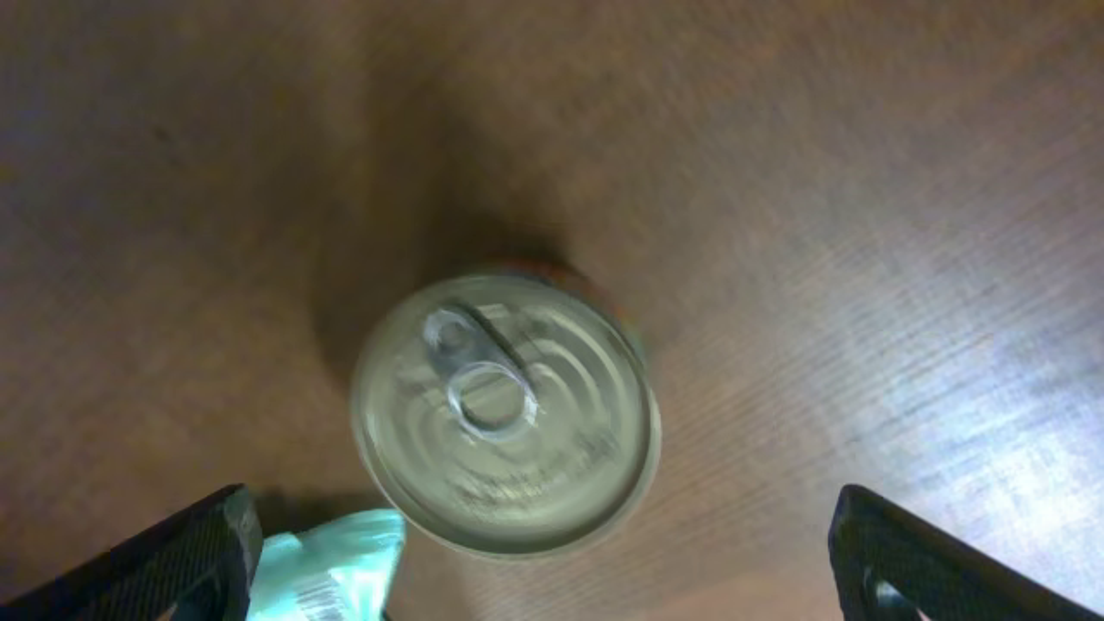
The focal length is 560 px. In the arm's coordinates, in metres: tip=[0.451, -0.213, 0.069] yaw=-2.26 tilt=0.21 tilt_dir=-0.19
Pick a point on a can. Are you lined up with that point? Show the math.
Can: pixel (508, 413)
Going straight down, the gripper lands at: (564, 411)
Error right in the image ~ -0.014 m
Error up in the image ~ -0.001 m
Image right, in the arm's axes = (cos(yaw), sin(yaw)) = (cos(-2.26), sin(-2.26)) = (-0.636, -0.772)
Image up, in the arm's axes = (-sin(yaw), cos(yaw)) = (0.772, -0.636)
Move = error right * image right + error up * image up = -0.014 * (-0.636, -0.772) + (-0.001) * (0.772, -0.636) = (0.008, 0.011) m
New position = tip + move = (0.451, -0.213) + (0.008, 0.011) = (0.459, -0.202) m
Distance to move = sqrt(0.008**2 + 0.011**2) = 0.014 m
Lined up (within 0.02 m)? 0.014 < 0.02, so yes
